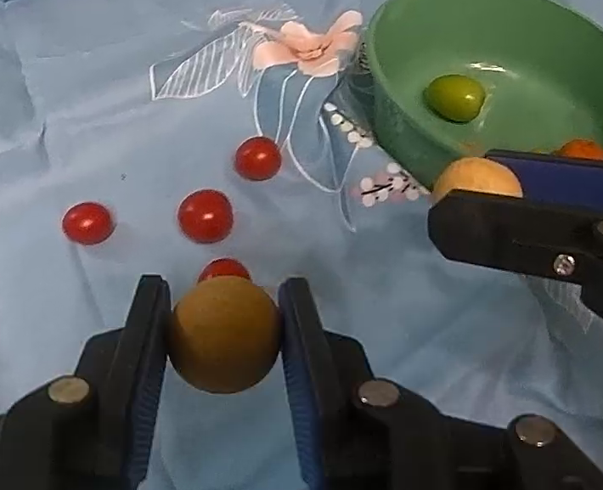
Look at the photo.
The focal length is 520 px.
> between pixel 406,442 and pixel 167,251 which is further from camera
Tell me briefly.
Pixel 167,251 is farther.
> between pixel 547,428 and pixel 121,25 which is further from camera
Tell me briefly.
Pixel 121,25 is farther.
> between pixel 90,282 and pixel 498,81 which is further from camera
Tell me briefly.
Pixel 498,81 is farther.
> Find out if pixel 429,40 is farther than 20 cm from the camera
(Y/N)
Y
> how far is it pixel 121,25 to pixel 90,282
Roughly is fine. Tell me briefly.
It's about 26 cm.
